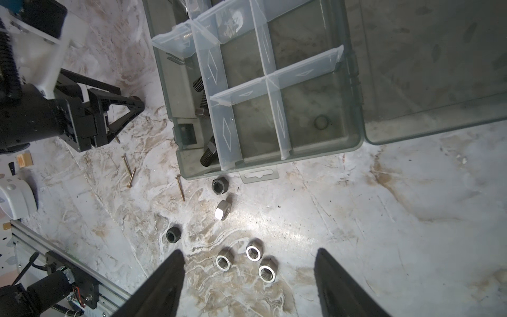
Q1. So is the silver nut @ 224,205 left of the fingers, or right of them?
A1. left

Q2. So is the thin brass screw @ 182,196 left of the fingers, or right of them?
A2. left

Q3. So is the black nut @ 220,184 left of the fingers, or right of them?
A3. left

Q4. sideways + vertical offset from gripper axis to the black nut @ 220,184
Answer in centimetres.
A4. left: 4.0; down: 6.0

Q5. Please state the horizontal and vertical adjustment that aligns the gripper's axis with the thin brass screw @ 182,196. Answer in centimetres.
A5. left: 10.6; down: 9.3

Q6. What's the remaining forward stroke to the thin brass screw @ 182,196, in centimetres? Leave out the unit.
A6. 16.7

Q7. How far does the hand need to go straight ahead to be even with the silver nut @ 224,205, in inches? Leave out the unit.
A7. 5.0

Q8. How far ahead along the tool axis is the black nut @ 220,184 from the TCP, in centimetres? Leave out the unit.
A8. 15.1

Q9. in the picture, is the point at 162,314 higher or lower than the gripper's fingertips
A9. lower

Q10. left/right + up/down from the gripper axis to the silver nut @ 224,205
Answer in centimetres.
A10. left: 3.2; down: 7.5

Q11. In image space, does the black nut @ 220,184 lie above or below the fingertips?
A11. above

